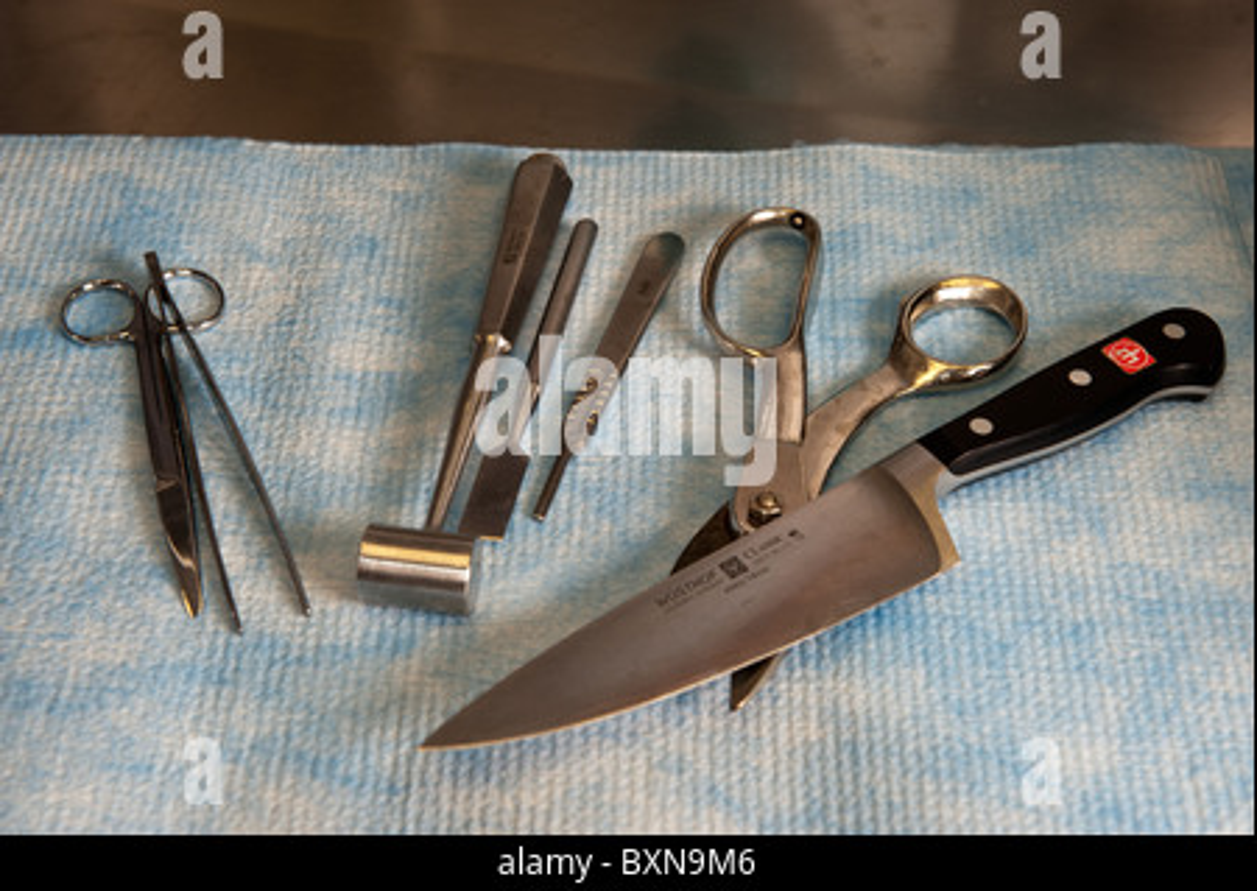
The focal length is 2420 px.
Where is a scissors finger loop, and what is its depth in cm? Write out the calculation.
Position in the image: (805, 275)
Edge pixels: (730, 350), (789, 208)
Size in pixels = √((789 - 730)² + (350 - 208)²) = 154 px
True size ≈ 5.9 cm
Depth = focal length · true size / size in pixels = 2420 · 5.9 / 154 = 92.7 cm
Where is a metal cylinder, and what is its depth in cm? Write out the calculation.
Position in the image: (417, 568)
Edge pixels: (358, 557), (476, 579)
Size in pixels = √((476 - 358)² + (579 - 557)²) = 120 px
True size ≈ 4.1 cm
Depth = focal length · true size / size in pixels = 2420 · 4.1 / 120 = 82.7 cm
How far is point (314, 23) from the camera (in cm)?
112.6
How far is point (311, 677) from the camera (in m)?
0.837
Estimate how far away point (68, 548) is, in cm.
86.7
